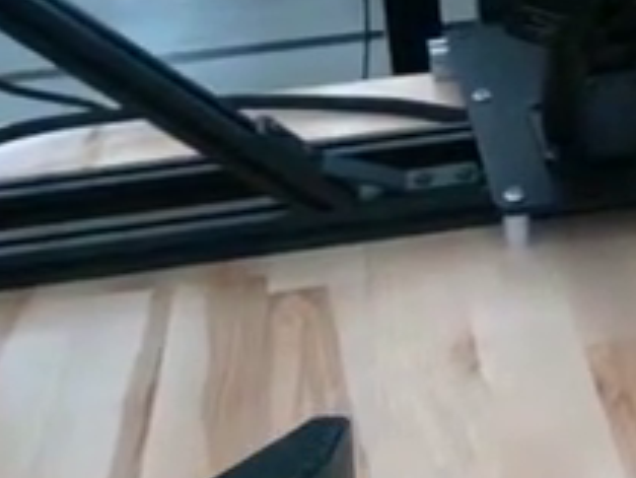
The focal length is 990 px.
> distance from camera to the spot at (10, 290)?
19.8 inches.
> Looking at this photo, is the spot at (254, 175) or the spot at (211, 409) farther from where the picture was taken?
The spot at (254, 175).
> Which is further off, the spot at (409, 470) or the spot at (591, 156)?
The spot at (591, 156).
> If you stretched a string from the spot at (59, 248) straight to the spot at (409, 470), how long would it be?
8.6 inches.
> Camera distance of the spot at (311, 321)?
17.5 inches.
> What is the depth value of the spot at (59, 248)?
19.4 inches.
